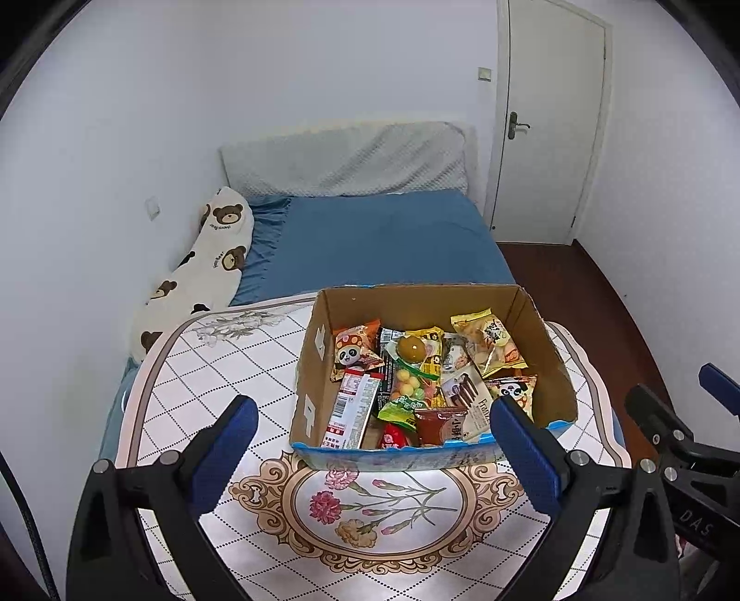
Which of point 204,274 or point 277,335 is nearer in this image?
point 277,335

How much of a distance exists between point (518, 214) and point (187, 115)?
6.829ft

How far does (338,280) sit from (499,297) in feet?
2.391

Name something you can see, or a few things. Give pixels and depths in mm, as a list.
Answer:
- small table (222,361): 415 mm
- cardboard box (315,370): 376 mm
- panda packet (354,352): 406 mm
- white door (546,125): 1162 mm
- blue sheet (384,241): 1218 mm
- yellow packet (486,342): 370 mm

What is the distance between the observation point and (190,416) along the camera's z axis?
340mm

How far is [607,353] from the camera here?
1160 mm

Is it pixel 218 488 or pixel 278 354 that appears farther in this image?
pixel 278 354

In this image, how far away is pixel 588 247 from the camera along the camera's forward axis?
158.8 centimetres

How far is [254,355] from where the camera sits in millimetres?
432

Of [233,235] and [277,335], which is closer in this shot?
[277,335]

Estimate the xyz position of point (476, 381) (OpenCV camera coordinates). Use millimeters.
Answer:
(147, 99, 364)

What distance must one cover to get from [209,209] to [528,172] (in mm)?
1850

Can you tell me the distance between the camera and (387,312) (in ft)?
1.468

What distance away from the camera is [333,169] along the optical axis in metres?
1.449

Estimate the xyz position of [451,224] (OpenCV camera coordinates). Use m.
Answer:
(0.387, -0.405, 1.280)

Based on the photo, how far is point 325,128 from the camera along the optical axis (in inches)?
52.16

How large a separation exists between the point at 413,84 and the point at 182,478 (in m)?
1.647

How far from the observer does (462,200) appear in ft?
4.676
